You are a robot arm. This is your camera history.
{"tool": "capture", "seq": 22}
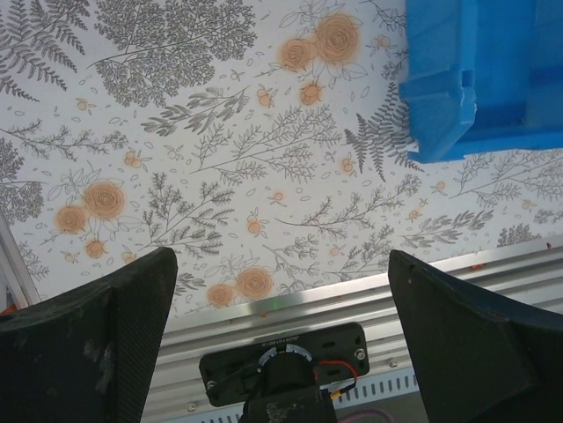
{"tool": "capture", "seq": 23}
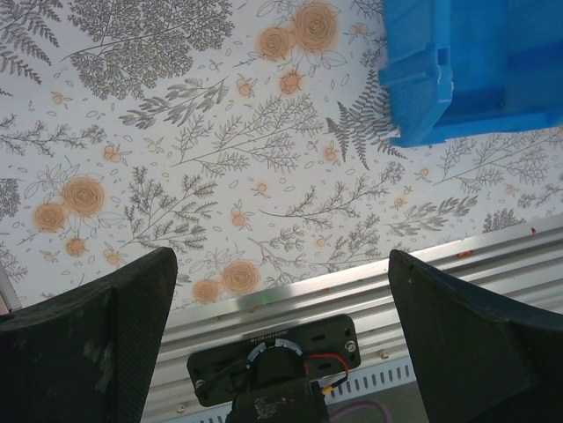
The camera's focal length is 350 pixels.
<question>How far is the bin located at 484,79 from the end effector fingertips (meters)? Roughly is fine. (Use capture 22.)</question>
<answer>0.33 meters</answer>
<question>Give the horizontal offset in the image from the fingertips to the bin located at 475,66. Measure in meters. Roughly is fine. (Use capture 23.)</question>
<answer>0.20 meters to the right</answer>
